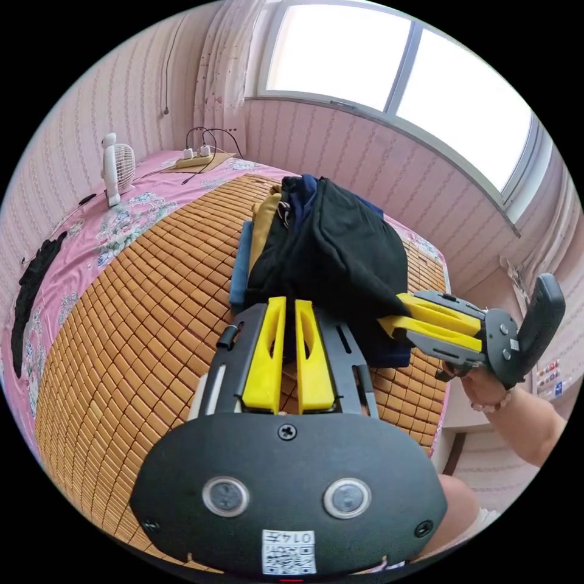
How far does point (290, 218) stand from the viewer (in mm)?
287

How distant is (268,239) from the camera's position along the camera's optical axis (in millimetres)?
282

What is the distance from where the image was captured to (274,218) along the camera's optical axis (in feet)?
1.02

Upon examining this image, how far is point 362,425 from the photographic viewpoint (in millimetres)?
47

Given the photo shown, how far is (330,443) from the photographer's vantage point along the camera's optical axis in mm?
43

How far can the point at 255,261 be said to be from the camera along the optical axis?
268 millimetres

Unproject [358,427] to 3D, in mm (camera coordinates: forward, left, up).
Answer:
(47, -22, -45)

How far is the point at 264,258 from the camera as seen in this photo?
0.26 metres

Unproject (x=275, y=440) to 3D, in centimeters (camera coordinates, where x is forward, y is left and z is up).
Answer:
(4.4, 0.6, -4.6)

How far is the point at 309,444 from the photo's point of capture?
0.04m

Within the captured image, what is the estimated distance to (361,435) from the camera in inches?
1.73

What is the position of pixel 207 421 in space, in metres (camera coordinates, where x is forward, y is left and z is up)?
(0.047, 0.031, -0.044)
